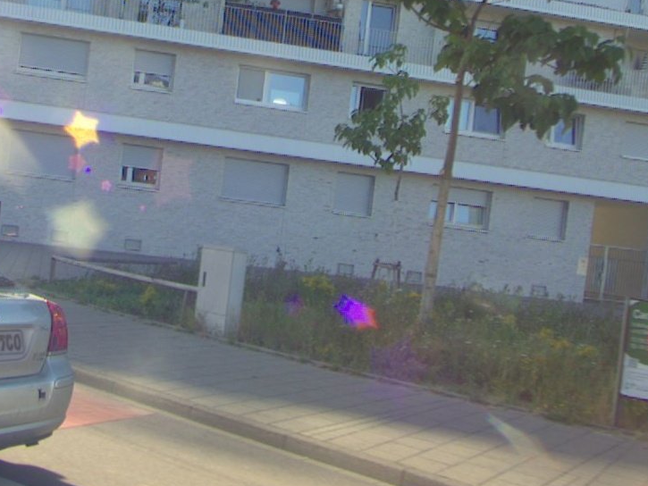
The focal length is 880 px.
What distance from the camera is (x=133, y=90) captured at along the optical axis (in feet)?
92.4

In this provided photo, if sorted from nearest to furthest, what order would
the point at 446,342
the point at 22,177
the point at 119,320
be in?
the point at 446,342
the point at 119,320
the point at 22,177

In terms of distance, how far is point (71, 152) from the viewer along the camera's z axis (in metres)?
28.3

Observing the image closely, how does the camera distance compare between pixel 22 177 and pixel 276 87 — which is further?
pixel 276 87

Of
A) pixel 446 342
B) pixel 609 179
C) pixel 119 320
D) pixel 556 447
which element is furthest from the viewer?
pixel 609 179

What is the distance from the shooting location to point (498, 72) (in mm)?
11003

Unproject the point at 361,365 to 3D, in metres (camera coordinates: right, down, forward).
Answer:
(0.40, 1.37, 10.40)

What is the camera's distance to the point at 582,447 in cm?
776

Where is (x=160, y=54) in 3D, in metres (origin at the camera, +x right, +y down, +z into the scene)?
(-5.39, -5.98, 28.52)

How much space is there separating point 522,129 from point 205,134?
1913cm

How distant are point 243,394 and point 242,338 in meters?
3.04

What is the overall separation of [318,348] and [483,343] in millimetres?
2184

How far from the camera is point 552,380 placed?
9.98 meters

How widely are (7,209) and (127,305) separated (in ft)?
53.3

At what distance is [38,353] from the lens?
4058mm

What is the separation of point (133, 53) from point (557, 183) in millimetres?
15459

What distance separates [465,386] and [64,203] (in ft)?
68.4

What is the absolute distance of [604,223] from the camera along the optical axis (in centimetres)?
3937

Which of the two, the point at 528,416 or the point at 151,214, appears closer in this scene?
the point at 528,416

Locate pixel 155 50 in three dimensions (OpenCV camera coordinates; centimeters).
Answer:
(-553, -606, 2833)

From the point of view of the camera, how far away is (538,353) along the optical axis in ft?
39.0

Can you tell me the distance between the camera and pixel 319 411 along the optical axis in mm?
7852

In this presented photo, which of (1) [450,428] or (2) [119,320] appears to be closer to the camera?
(1) [450,428]
